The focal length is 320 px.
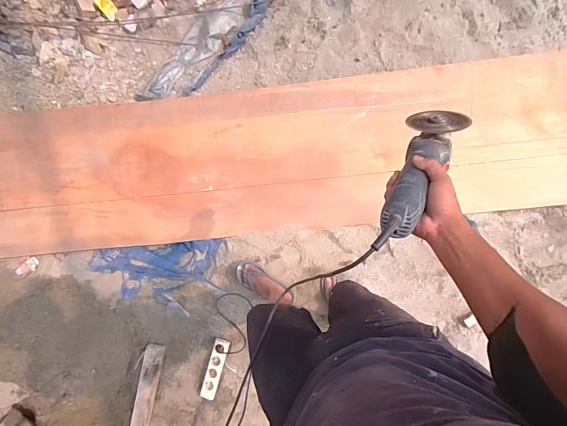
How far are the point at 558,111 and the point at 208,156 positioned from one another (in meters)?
1.402

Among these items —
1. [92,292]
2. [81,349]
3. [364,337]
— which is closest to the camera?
[364,337]

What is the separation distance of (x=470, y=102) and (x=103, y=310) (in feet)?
5.625

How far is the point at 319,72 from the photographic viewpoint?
1384 mm

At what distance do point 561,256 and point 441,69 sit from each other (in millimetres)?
926

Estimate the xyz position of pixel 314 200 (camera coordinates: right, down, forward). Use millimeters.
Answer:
(127, -48, 1339)

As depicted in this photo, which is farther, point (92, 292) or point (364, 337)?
point (92, 292)

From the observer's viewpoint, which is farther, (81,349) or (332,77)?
(332,77)

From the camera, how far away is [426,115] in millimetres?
585

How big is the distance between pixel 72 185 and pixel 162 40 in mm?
765

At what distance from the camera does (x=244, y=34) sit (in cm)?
146.0

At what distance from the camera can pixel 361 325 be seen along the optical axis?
569 millimetres

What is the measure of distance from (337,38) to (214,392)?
1536 mm

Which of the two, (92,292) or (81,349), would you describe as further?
(92,292)

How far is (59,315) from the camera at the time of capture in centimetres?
123.3

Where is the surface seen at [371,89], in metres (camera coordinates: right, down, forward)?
(0.358, -0.499, 1.344)

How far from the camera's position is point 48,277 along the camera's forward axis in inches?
50.40

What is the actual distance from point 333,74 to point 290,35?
10.33 inches

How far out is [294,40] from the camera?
55.59 inches

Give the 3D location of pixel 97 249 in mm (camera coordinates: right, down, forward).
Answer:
(-793, 154, 1320)

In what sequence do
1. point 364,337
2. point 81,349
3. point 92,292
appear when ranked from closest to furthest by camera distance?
point 364,337 → point 81,349 → point 92,292

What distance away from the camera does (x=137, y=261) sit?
1311 millimetres

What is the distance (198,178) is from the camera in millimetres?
1332
